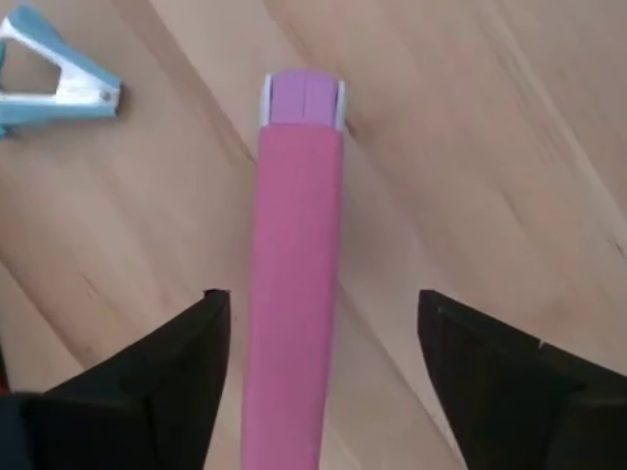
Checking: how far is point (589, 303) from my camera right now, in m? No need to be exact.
0.23
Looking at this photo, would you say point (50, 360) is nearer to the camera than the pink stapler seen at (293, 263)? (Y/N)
N.
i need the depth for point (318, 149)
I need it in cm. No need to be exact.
16
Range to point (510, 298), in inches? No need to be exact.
9
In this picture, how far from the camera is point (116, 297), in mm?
212
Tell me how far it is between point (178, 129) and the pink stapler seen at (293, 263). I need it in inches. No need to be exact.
4
